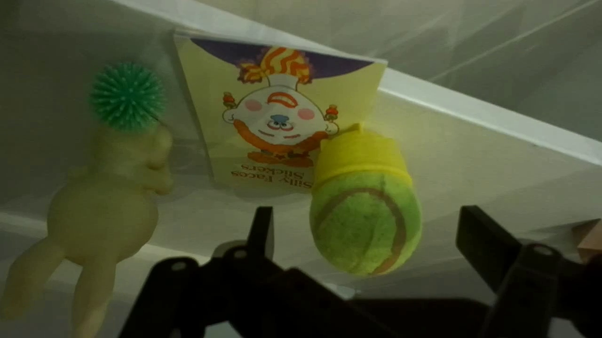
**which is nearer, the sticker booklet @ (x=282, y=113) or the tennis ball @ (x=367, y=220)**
The tennis ball

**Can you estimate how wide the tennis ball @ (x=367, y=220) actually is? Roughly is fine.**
Approximately 2 in

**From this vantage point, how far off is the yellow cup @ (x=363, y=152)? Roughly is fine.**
Approximately 8 in

